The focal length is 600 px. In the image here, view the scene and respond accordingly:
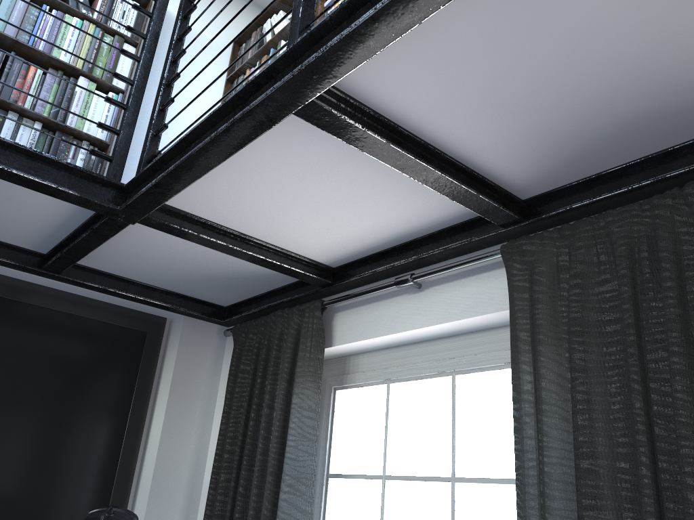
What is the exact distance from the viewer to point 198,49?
3.47 metres

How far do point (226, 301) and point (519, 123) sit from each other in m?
1.91

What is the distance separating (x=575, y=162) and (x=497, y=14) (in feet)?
1.94

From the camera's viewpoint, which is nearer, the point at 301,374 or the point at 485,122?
the point at 485,122

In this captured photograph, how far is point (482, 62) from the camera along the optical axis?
1264 mm

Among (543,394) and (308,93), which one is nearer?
(308,93)

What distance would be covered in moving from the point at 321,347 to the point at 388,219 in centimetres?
65

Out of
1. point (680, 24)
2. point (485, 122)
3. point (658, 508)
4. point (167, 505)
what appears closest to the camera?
point (680, 24)

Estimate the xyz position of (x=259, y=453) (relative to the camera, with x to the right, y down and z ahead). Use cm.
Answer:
(-34, 84, 231)

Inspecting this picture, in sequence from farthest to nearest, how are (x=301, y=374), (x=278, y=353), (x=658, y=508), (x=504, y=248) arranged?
1. (x=278, y=353)
2. (x=301, y=374)
3. (x=504, y=248)
4. (x=658, y=508)

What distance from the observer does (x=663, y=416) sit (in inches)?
50.8

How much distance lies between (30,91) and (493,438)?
2.26m

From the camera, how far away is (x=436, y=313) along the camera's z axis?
79.5 inches

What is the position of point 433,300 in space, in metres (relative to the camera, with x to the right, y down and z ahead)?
(0.30, 0.22, 2.05)

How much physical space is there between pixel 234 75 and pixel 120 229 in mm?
1683

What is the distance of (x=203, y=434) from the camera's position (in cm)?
287

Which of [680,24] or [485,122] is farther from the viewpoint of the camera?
[485,122]

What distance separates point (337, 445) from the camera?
2396mm

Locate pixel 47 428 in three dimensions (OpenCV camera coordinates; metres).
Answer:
(-1.27, 0.82, 2.55)

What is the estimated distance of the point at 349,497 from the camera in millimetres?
2254

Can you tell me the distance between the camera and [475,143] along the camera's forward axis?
5.04 ft

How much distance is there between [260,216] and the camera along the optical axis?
204cm

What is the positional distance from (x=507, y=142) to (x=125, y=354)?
2.13 metres
